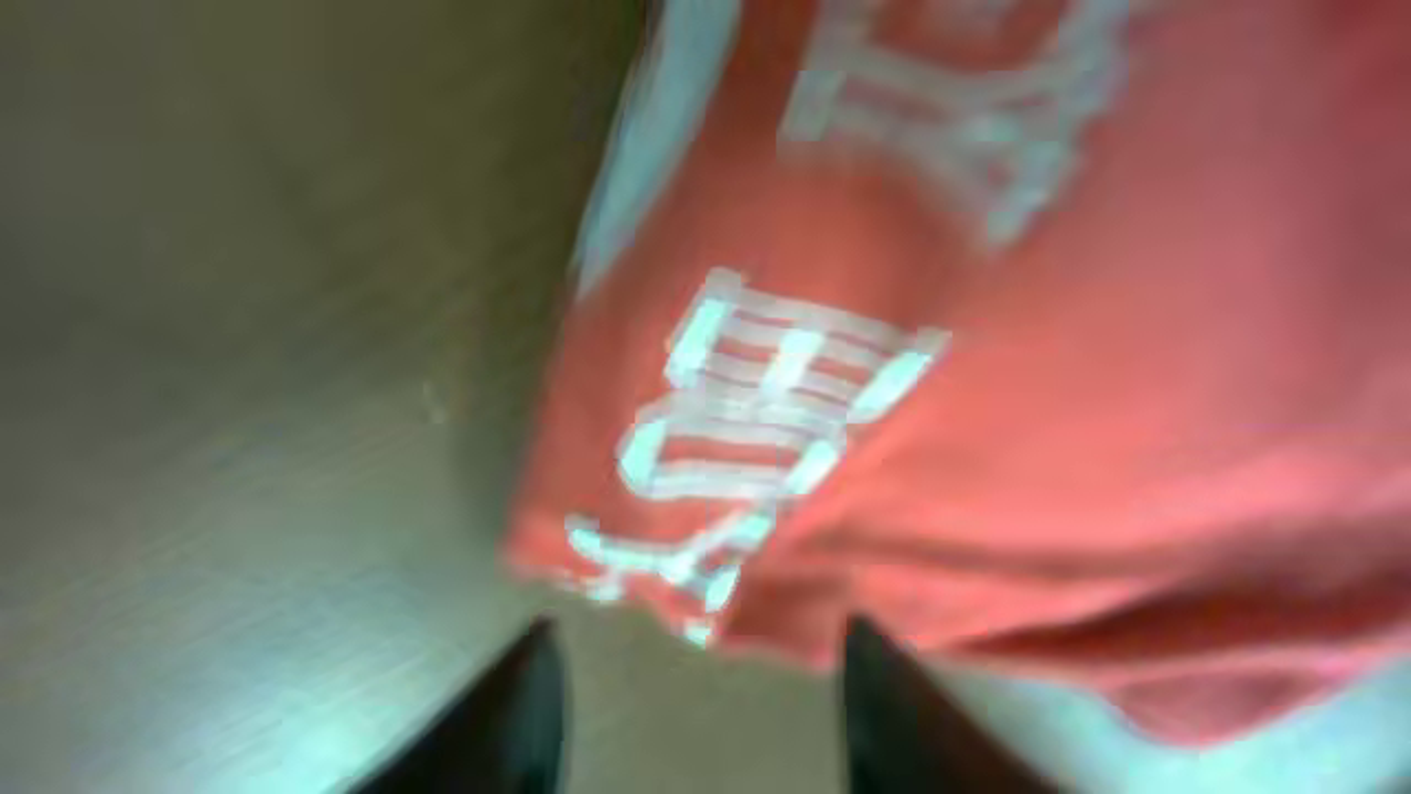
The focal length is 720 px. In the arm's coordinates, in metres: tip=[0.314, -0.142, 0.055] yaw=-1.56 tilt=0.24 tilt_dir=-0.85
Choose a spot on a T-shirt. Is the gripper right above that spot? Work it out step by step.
T-shirt: at (977, 395)
Spot straight below the gripper: (663, 515)
Offset right in the picture ≈ 0.060 m
Offset up in the picture ≈ 0.021 m
Picture right, in the arm's axes = (cos(yaw), sin(yaw)) = (cos(-1.56), sin(-1.56)) = (0.011, -1.000)
Picture up, in the arm's axes = (-sin(yaw), cos(yaw)) = (1.000, 0.011)
Move = offset right × picture right + offset up × picture up = 0.060 × (0.011, -1.000) + 0.021 × (1.000, 0.011) = (0.022, -0.060) m
Goal = tip + move = (0.314, -0.142) + (0.022, -0.060) = (0.336, -0.202) m
Length of the move = √(0.022² + (-0.060)²) = 0.064 m
Lined up (within 0.02 m)? 0.064 ≥ 0.02, so no
